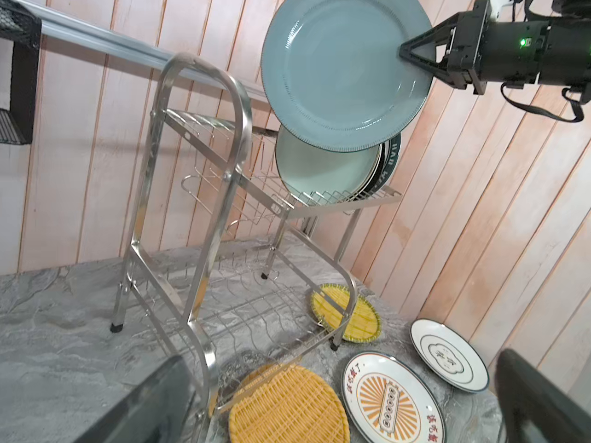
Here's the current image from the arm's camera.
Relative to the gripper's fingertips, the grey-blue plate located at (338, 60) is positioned 0.2cm to the right, 5.1cm up and 37.5cm forward.
